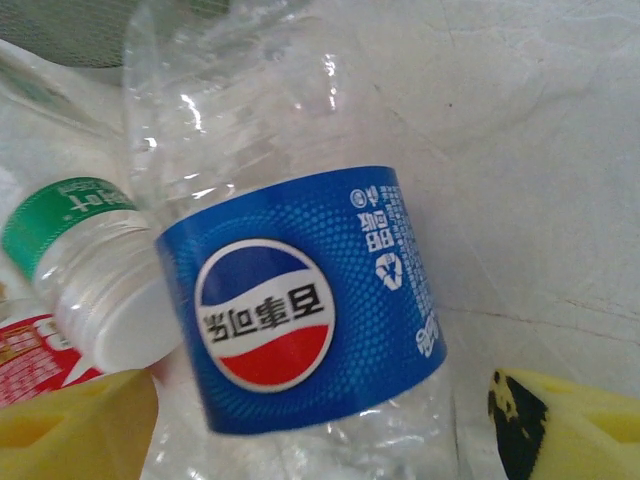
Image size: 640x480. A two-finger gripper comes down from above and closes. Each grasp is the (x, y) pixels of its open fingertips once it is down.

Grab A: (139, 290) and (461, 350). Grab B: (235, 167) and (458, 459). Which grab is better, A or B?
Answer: B

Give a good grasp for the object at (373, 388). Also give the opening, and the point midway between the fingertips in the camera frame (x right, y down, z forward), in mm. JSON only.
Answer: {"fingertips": [[228, 162], [441, 478]], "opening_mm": 89, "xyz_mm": [1, 14, 93]}

